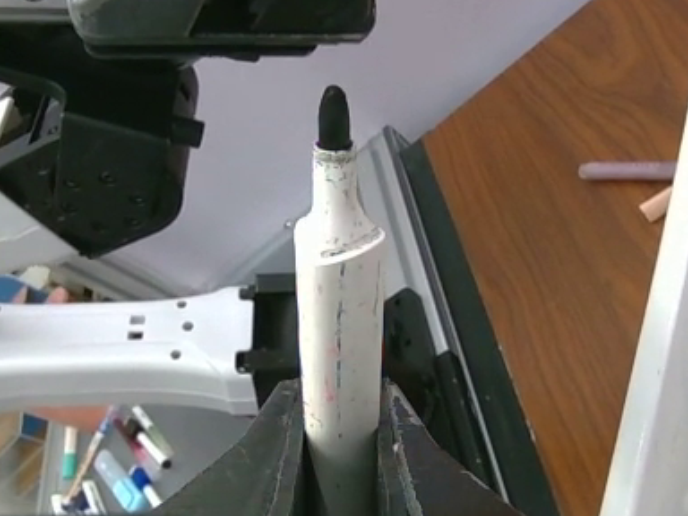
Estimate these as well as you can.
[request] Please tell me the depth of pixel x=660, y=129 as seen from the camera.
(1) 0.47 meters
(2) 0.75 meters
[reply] (1)
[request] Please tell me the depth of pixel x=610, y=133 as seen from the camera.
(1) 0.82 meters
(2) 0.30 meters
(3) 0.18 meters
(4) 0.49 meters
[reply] (4)
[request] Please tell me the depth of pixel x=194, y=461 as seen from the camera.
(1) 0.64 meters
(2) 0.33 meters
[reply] (1)
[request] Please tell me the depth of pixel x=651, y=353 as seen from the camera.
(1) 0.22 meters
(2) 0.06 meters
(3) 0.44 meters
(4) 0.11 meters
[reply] (1)
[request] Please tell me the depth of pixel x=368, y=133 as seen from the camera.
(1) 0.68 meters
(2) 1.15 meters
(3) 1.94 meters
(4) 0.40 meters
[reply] (1)
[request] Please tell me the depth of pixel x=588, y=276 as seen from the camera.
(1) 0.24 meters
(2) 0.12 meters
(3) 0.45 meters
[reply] (3)
